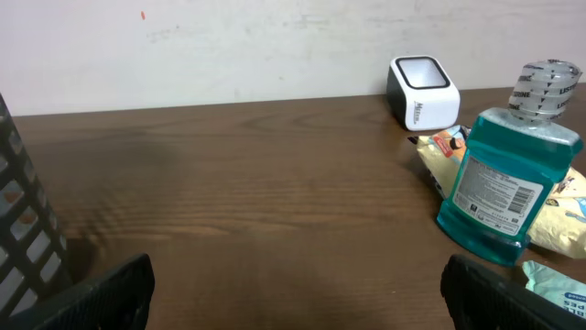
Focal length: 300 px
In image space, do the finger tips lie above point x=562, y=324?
Yes
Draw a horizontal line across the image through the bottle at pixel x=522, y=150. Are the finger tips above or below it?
Below
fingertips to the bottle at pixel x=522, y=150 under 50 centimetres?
Yes
